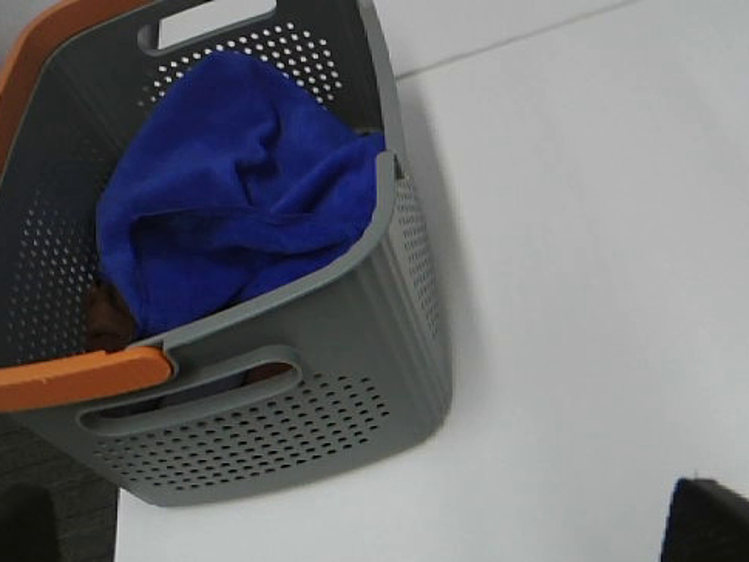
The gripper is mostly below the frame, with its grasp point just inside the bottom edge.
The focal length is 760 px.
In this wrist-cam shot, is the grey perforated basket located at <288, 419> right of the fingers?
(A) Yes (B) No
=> B
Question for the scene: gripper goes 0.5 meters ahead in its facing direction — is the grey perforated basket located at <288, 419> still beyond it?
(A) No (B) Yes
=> A
